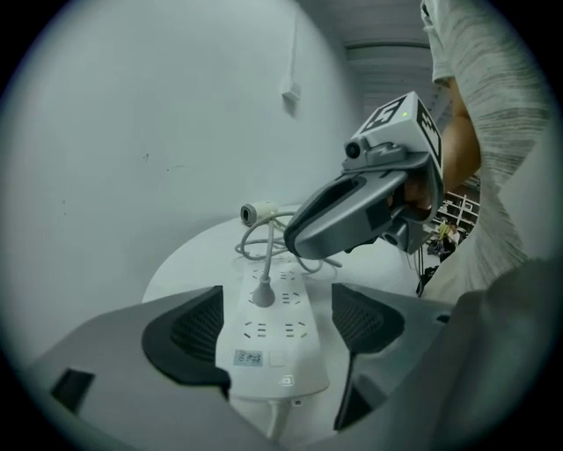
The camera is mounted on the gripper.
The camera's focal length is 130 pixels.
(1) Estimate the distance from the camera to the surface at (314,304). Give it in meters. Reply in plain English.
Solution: Estimated at 0.174 m.
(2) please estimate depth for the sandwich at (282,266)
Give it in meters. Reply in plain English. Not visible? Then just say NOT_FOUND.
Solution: NOT_FOUND
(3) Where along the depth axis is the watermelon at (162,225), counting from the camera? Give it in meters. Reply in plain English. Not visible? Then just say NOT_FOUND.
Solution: NOT_FOUND
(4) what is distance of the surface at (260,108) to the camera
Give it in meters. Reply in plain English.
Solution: Its depth is about 0.419 m.
